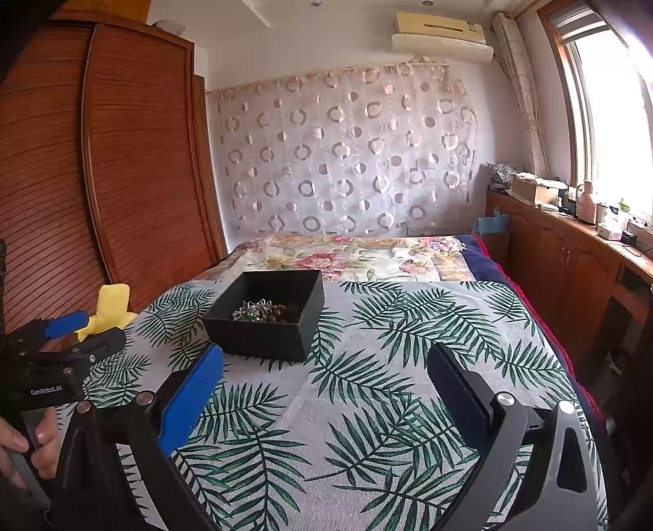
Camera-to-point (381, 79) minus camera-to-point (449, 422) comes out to 1382 mm.
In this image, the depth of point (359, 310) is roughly 359 mm.
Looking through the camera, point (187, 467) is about 152 mm away.
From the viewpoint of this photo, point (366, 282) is 429 mm away.
